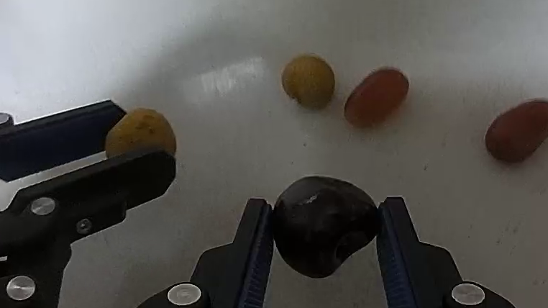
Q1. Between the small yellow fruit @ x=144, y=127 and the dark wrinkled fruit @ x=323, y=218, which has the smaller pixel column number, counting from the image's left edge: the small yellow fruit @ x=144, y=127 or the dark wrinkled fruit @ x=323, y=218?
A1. the small yellow fruit

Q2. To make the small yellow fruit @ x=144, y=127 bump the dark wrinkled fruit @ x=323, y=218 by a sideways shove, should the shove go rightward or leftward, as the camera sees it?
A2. rightward

